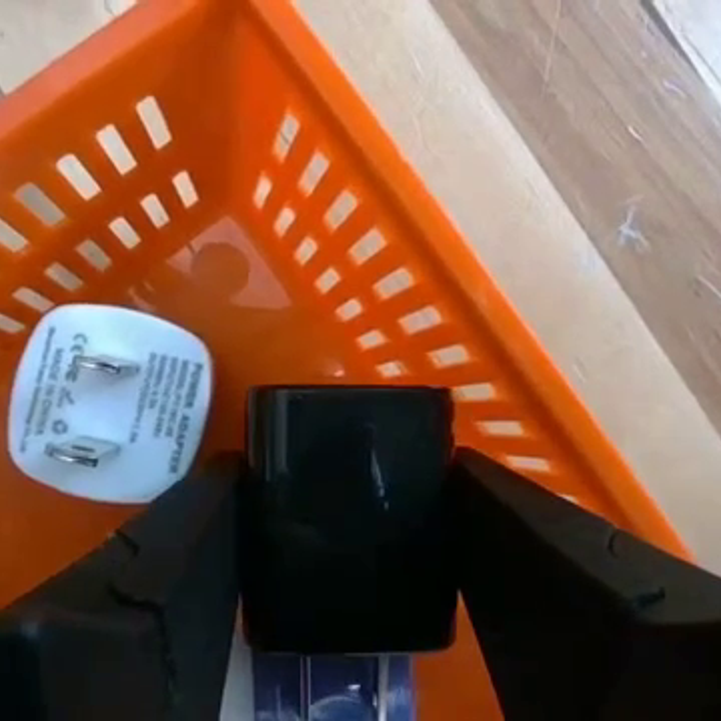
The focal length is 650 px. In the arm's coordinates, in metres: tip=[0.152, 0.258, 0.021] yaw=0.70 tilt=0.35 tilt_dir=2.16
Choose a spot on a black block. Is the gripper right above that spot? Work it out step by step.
Black block: pixel (353, 499)
Where the gripper would land: (359, 473)
Error right in the picture: about -0.003 m
Error up in the picture: about 0.000 m
Picture right, in the arm's axes = (cos(yaw), sin(yaw)) = (cos(0.70), sin(0.70)) = (0.765, 0.644)
Picture up, in the arm's axes = (-sin(yaw), cos(yaw)) = (-0.644, 0.765)
Move = error right * picture right + error up * picture up = -0.003 * (0.765, 0.644) + 0.000 * (-0.644, 0.765) = (-0.002, -0.002) m
Goal = tip + move = (0.152, 0.258) + (-0.002, -0.002) = (0.150, 0.256) m
Distance to move = sqrt((-0.002)^2 + (-0.002)^2) = 0.003 m
Lined up (within 0.02 m)? 0.003 < 0.02, so yes
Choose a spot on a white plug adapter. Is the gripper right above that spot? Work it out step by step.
White plug adapter: pixel (111, 409)
Where the gripper would land: (359, 473)
Error right in the picture: about -0.040 m
Error up in the picture: about 0.011 m
Picture right, in the arm's axes = (cos(yaw), sin(yaw)) = (cos(0.70), sin(0.70)) = (0.765, 0.644)
Picture up, in the arm's axes = (-sin(yaw), cos(yaw)) = (-0.644, 0.765)
Move = error right * picture right + error up * picture up = -0.040 * (0.765, 0.644) + 0.011 * (-0.644, 0.765) = (-0.038, -0.017) m
Goal = tip + move = (0.152, 0.258) + (-0.038, -0.017) = (0.114, 0.241) m
Distance to move = sqrt((-0.038)^2 + (-0.017)^2) = 0.042 m
Lined up (within 0.02 m)? 0.042 >= 0.02, so no
